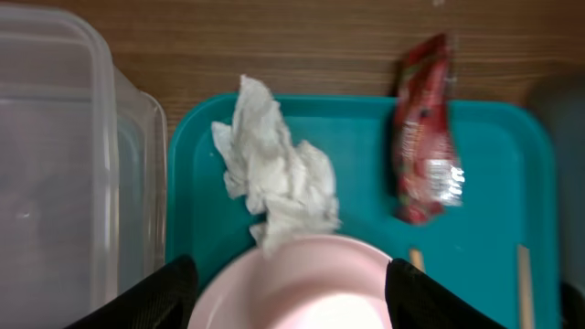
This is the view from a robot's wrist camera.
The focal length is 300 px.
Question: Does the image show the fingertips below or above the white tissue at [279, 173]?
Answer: below

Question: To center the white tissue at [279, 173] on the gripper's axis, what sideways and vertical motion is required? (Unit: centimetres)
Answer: 0.9 cm to the left, then 2.3 cm down

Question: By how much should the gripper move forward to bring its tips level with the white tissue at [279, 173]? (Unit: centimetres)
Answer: 11.1 cm

